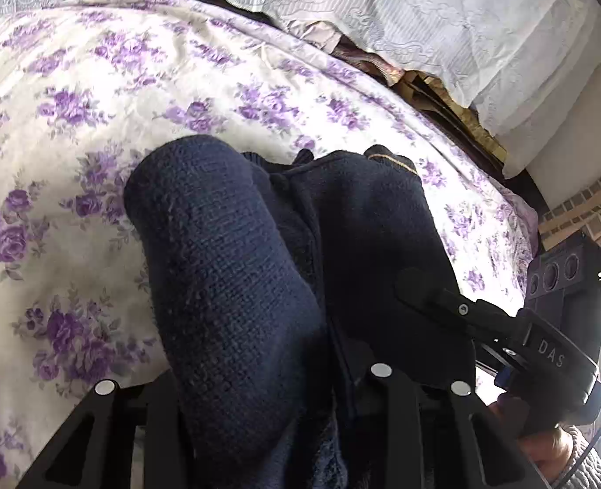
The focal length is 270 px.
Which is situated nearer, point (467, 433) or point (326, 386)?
point (467, 433)

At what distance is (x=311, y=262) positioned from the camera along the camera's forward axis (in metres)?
0.124

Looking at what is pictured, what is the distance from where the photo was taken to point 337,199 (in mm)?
144

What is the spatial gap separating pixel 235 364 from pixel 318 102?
11.22 inches

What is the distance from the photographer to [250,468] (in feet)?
0.170

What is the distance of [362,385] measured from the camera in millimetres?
73

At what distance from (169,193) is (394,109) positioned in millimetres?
363

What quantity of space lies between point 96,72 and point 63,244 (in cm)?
15.9

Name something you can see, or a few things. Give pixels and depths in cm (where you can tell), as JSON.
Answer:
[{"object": "small navy knitted garment", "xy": [241, 281], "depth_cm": 6.7}, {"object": "black speaker", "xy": [566, 272]}]

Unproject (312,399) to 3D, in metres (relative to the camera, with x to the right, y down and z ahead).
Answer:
(0.005, 0.051, 0.078)

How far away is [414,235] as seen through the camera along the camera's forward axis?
14.5 centimetres

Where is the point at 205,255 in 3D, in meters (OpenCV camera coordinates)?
(-0.023, 0.003, 0.063)

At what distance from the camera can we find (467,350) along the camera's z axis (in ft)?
0.360

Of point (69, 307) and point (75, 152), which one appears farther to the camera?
point (75, 152)

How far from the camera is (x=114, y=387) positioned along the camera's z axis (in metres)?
0.060

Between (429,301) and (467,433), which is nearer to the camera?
(467,433)

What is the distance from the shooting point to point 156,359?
0.104m

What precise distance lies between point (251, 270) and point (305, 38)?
1.518 feet
